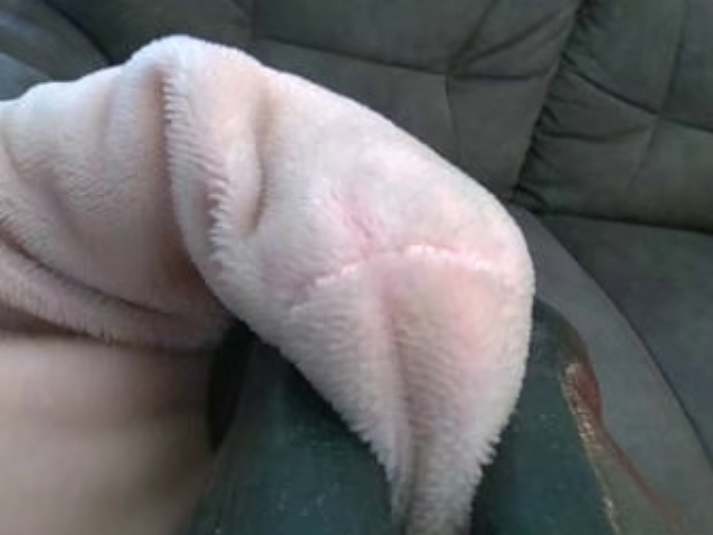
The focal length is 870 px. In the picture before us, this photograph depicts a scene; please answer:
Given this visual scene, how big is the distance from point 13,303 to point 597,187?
0.960 meters

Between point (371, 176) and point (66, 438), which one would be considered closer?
point (371, 176)

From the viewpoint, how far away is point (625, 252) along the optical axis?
959mm

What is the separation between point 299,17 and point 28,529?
735 millimetres

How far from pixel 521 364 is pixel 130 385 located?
50 mm

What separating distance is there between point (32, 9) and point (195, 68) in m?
0.650

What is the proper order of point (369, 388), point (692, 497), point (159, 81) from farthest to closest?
point (692, 497)
point (159, 81)
point (369, 388)

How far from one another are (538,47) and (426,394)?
0.905 m

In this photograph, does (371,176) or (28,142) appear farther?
(28,142)

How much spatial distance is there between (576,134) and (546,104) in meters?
0.051

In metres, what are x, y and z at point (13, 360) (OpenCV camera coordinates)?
(-0.040, 0.011, 0.097)

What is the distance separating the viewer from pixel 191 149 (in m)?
0.080

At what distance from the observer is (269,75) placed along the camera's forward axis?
0.089 metres

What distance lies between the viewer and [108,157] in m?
0.087

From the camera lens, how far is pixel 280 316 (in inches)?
2.62

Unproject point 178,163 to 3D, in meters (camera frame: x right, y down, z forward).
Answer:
(-0.017, -0.010, 0.081)

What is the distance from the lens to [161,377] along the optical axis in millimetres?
99

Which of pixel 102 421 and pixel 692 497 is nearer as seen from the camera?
pixel 102 421

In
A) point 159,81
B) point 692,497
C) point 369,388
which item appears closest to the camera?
point 369,388

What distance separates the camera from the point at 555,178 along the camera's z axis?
0.985 metres

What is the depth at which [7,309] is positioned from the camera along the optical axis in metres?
0.098

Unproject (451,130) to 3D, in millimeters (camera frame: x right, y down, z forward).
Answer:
(98, -143, 888)

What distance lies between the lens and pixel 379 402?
0.061 meters
